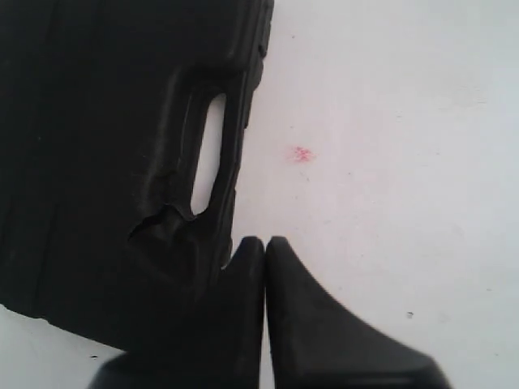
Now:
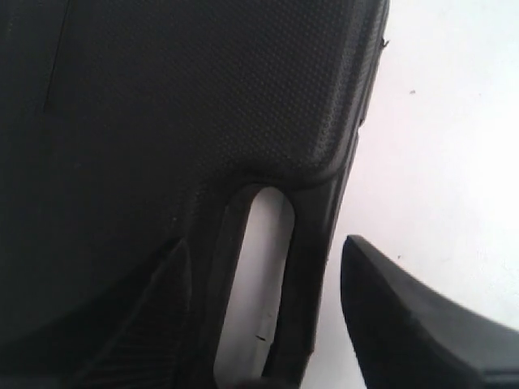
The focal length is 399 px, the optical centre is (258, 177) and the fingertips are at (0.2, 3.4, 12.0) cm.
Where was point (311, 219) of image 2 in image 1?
[234, 93]
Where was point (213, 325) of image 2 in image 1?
[187, 170]
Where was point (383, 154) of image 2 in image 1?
[281, 74]
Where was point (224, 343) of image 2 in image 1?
[194, 194]
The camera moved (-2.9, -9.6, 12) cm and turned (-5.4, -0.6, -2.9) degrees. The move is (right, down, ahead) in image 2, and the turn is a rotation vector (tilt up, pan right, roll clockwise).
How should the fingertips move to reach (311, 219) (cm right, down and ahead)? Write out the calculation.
Match in image 1: (234, 93)
Lens distortion: small
Corrected for the turn = (234, 93) rotated by (5.4, 0.6, 2.9) degrees = (243, 52)
Parallax in y = 52 − 219 = -167 px
Pixels from centre = 52 − 177 = -125 px
Depth = (focal length × move down − pixels from centre × move ahead) / parallax = (399 × (-9.6) − (-125) × 12) / (-167) = (-3830.4 − (-1500)) / (-167) = -2330.4 / (-167) = 14.0 cm
Right of the camera = (x − centre x) × depth / focal length = (311 − 258) × 14.0 / 399 = 1.9 cm
Down from the camera = (y − centre y) × depth / focal length = (219 − 177) × 14.0 / 399 = 1.5 cm
From the fingertips = (right, down, depth) − fingertips = (1.9, 1.5, 14.0) − (0.2, 3.4, 12.0) = (1.7, -1.9, 2.0) cm
Between the fingers? no
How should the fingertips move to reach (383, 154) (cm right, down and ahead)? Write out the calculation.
Match in image 1: (281, 74)
Lens distortion: small
Corrected for the turn = (281, 74) rotated by (5.4, 0.6, 2.9) degrees = (292, 34)
Parallax in y = 34 − 154 = -120 px
Pixels from centre = 34 − 177 = -143 px
Depth = (focal length × move down − pixels from centre × move ahead) / parallax = (399 × (-9.6) − (-143) × 12) / (-120) = (-3830.4 − (-1716)) / (-120) = -2114.4 / (-120) = 17.6 cm
Right of the camera = (x − centre x) × depth / focal length = (383 − 258) × 17.6 / 399 = 5.5 cm
Down from the camera = (y − centre y) × depth / focal length = (154 − 177) × 17.6 / 399 = -1.0 cm
From the fingertips = (right, down, depth) − fingertips = (5.5, -1.0, 17.6) − (0.2, 3.4, 12.0) = (5.3, -4.4, 5.6) cm
Between the fingers? no
